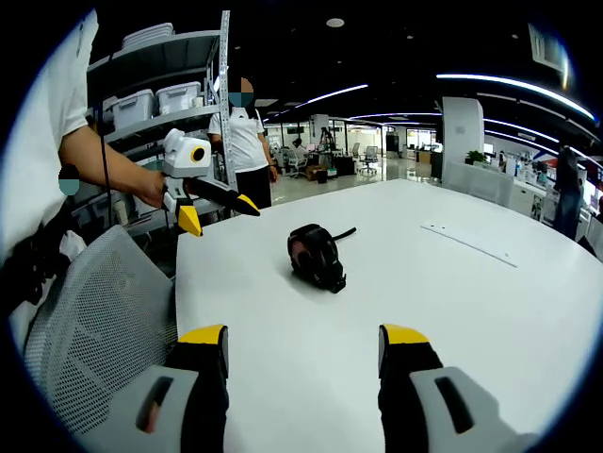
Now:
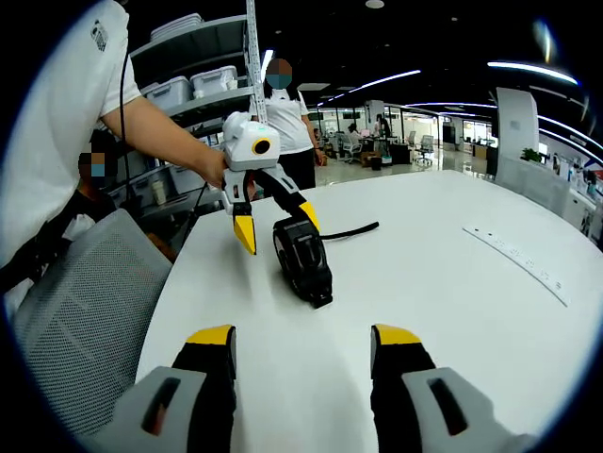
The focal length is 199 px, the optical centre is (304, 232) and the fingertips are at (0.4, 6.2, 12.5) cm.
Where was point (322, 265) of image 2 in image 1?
[337, 260]
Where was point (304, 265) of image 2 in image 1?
[327, 260]
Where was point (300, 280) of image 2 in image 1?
[321, 274]
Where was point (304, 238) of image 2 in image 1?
[326, 239]
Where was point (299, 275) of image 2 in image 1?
[320, 269]
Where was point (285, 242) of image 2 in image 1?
[307, 244]
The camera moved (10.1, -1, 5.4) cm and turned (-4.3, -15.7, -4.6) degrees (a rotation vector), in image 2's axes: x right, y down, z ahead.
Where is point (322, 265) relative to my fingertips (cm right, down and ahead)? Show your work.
Match in image 1: (337, 260)
Lens distortion: small
Corrected for the turn = (337, 260) rotated by (4.3, 15.7, 4.6) degrees = (395, 252)
Disparity in x = 395 − 322 = 73 px
Pixels from centre = 395 − 304 = 91 px
Depth = (focal length × move right − pixels from centre × move ahead) ÷ disparity = (199 × 10.1 − 91 × 5.4) ÷ 73 = (2009.9 − 491.4) ÷ 73 = 1518.5 ÷ 73 = 20.8 cm
Right of the camera = (x − centre x) × depth ÷ focal length = (322 − 304) × 20.8 ÷ 199 = 1.9 cm
Down from the camera = (y − centre y) × depth ÷ focal length = (265 − 232) × 20.8 ÷ 199 = 3.4 cm
From the fingertips = (right, down, depth) − fingertips = (1.9, 3.4, 20.8) − (0.4, 6.2, 12.5) = (1.5, -2.8, 8.3) cm
Between the fingers? no
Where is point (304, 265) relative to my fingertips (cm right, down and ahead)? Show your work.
Match in image 1: (327, 260)
Lens distortion: small
Corrected for the turn = (327, 260) rotated by (4.3, 15.7, 4.6) degrees = (383, 250)
Disparity in x = 383 − 304 = 79 px
Pixels from centre = 383 − 304 = 79 px
Depth = (focal length × move right − pixels from centre × move ahead) ÷ disparity = (199 × 10.1 − 79 × 5.4) ÷ 79 = (2009.9 − 426.6) ÷ 79 = 1583.3 ÷ 79 = 20.0 cm
Right of the camera = (x − centre x) × depth ÷ focal length = (304 − 304) × 20.0 ÷ 199 = 0.0 cm
Down from the camera = (y − centre y) × depth ÷ focal length = (265 − 232) × 20.0 ÷ 199 = 3.3 cm
From the fingertips = (right, down, depth) − fingertips = (0.0, 3.3, 20.0) − (0.4, 6.2, 12.5) = (-0.4, -2.9, 7.5) cm
Between the fingers? no
